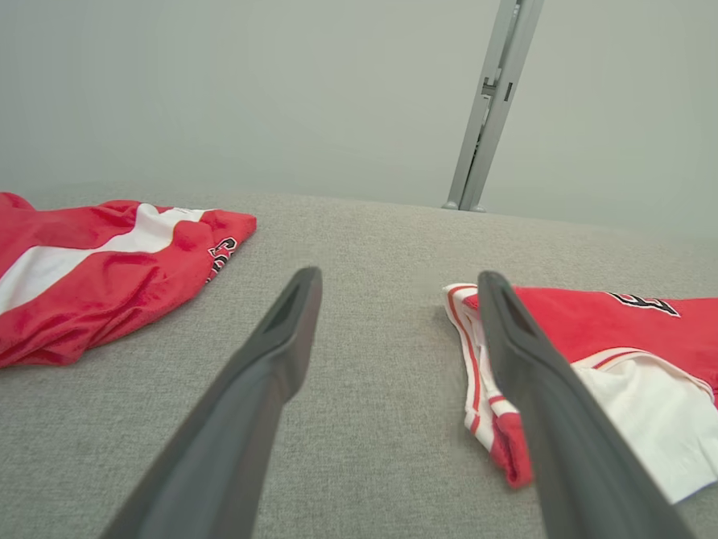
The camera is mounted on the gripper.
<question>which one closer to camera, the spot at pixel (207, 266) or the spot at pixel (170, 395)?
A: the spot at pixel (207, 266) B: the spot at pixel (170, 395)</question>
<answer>B</answer>
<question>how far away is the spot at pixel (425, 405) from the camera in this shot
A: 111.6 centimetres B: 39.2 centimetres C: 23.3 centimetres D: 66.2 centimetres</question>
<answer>C</answer>
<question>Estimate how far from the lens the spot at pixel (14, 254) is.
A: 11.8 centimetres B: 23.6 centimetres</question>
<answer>B</answer>
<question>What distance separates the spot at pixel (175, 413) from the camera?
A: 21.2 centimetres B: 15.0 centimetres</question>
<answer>A</answer>
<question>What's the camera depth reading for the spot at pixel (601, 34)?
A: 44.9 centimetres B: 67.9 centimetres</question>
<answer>B</answer>
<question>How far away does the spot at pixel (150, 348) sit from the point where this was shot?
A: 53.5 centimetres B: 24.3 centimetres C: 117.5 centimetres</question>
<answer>B</answer>
